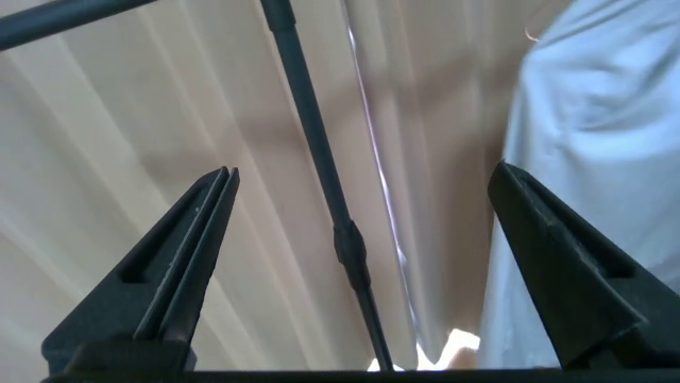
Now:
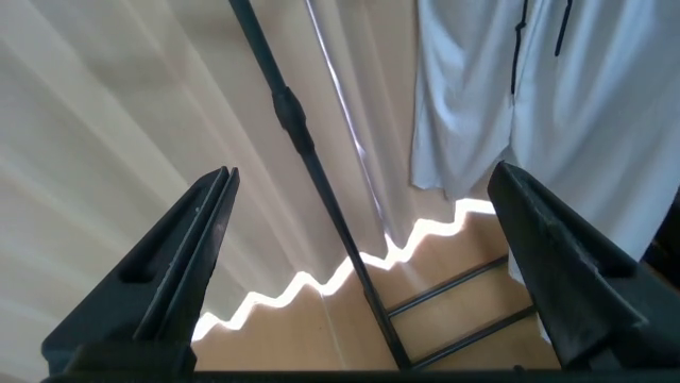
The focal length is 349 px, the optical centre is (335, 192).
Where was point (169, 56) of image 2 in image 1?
[223, 156]
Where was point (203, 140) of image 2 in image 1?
[241, 238]
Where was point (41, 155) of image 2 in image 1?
[74, 241]
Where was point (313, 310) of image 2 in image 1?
out of view
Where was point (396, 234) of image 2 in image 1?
[430, 347]
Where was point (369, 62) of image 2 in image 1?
[423, 172]
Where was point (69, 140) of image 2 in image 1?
[105, 229]
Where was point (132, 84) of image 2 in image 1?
[180, 179]
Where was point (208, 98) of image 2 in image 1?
[254, 197]
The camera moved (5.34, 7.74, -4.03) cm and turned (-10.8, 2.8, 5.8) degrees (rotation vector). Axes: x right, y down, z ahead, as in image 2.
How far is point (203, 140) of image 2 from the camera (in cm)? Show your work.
Same point in image 1: (241, 238)
Lens distortion: small
Corrected for the turn = (241, 238) rotated by (10.8, -2.8, -5.8) degrees = (225, 182)
Disparity in y = 182 - 140 = 42 px
Pixels from centre = 182 - 192 = -10 px
Depth = (focal length * move down - pixels from centre * move ahead) / disparity = (349 * 7.74 - (-10) * (-4.03)) / 42 = (2701.26 - 40.3) / 42 = 2660.96 / 42 = 63.4 cm
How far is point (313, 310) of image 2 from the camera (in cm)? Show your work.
Same point in image 1: out of view, so can't triangulate
Depth ~ 108.1 cm
